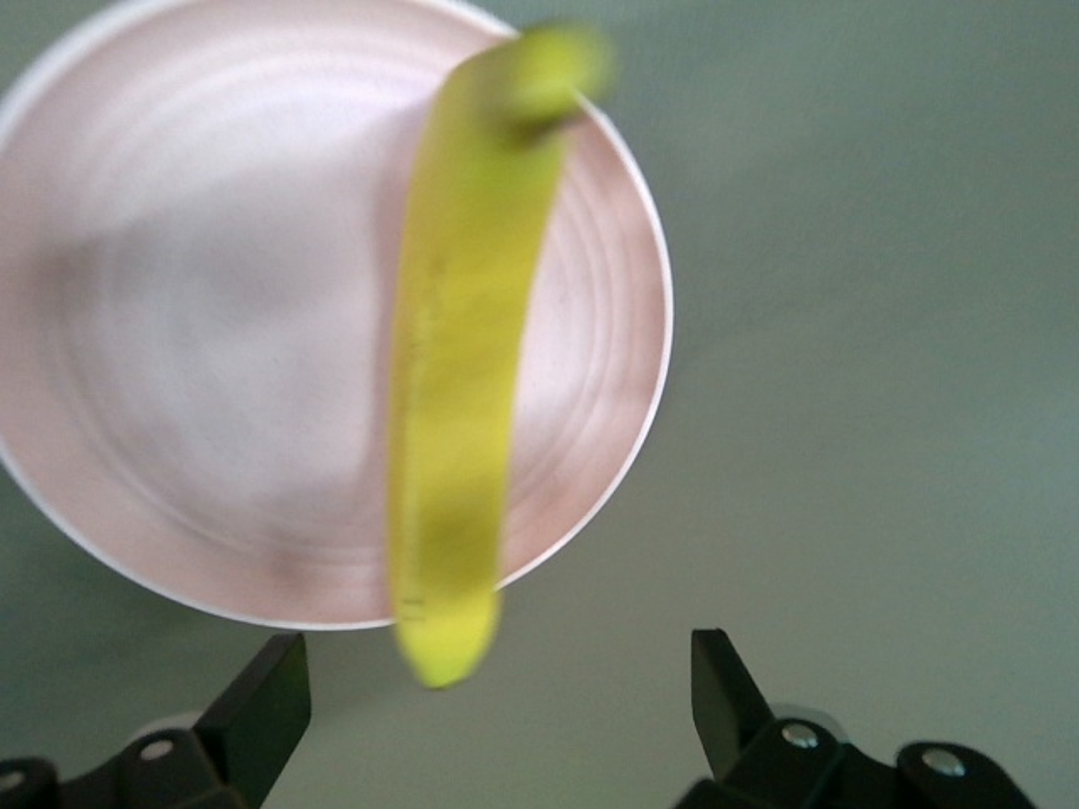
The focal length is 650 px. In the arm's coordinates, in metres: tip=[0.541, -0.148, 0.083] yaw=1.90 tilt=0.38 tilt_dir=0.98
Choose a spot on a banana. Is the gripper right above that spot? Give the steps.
Banana: at (493, 142)
Where the gripper would land: (460, 496)
Offset right in the picture ≈ 0.016 m
Offset up in the picture ≈ 0.115 m
Picture right, in the arm's axes = (cos(yaw), sin(yaw)) = (cos(1.90), sin(1.90)) = (-0.323, 0.946)
Picture up, in the arm's axes = (-sin(yaw), cos(yaw)) = (-0.946, -0.323)
Move = offset right × picture right + offset up × picture up = 0.016 × (-0.323, 0.946) + 0.115 × (-0.946, -0.323) = (-0.114, -0.022) m
Target = tip + move = (0.541, -0.148) + (-0.114, -0.022) = (0.427, -0.170) m
Distance to move = √((-0.114)² + (-0.022)²) = 0.116 m
Lined up (within 0.02 m)? 0.116 ≥ 0.02, so no
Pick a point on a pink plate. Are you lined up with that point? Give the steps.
Pink plate: at (208, 155)
Where the gripper would land: (460, 496)
Offset right in the picture ≈ -0.063 m
Offset up in the picture ≈ 0.112 m
Picture right, in the arm's axes = (cos(yaw), sin(yaw)) = (cos(1.90), sin(1.90)) = (-0.323, 0.946)
Picture up, in the arm's axes = (-sin(yaw), cos(yaw)) = (-0.946, -0.323)
Move = offset right × picture right + offset up × picture up = -0.063 × (-0.323, 0.946) + 0.112 × (-0.946, -0.323) = (-0.086, -0.096) m
Target = tip + move = (0.541, -0.148) + (-0.086, -0.096) = (0.455, -0.244) m
Distance to move = √((-0.086)² + (-0.096)²) = 0.129 m
Lined up (within 0.02 m)? 0.129 ≥ 0.02, so no
